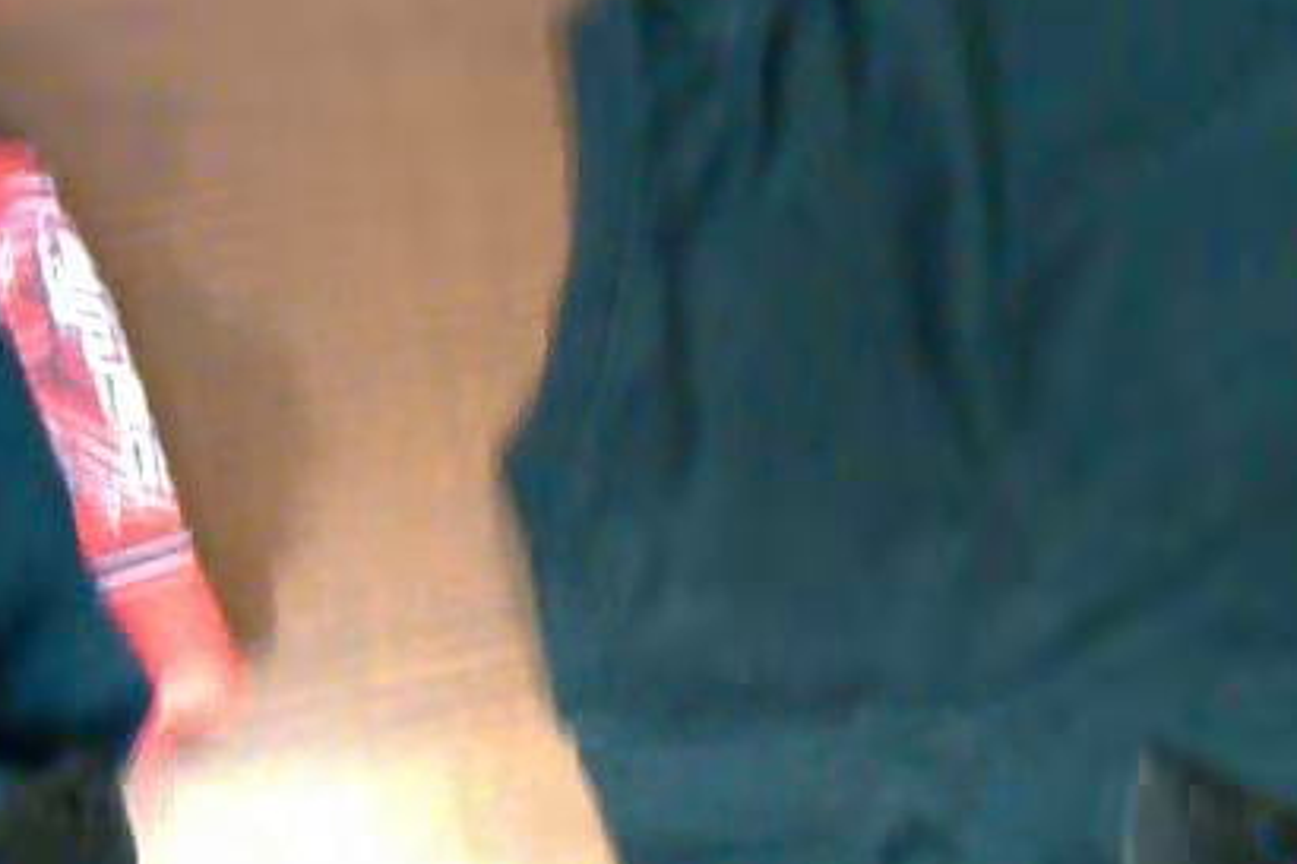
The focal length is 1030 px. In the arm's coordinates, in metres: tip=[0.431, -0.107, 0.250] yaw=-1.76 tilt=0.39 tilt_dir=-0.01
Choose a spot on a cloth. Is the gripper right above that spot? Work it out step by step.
Cloth: at (1080, 438)
Going straight down, the gripper lands at: (686, 487)
Offset right in the picture ≈ 0.131 m
Offset up in the picture ≈ 0.020 m
Picture right, in the arm's axes = (cos(yaw), sin(yaw)) = (cos(-1.76), sin(-1.76)) = (-0.188, -0.982)
Picture up, in the arm's axes = (-sin(yaw), cos(yaw)) = (0.982, -0.188)
Move = offset right * picture right + offset up * picture up = 0.131 * (-0.188, -0.982) + 0.020 * (0.982, -0.188) = (-0.005, -0.132) m
Goal = tip + move = (0.431, -0.107) + (-0.005, -0.132) = (0.426, -0.239) m
Length of the move = sqrt((-0.005)^2 + (-0.132)^2) = 0.132 m
Lined up (within 0.02 m)? 0.132 >= 0.02, so no
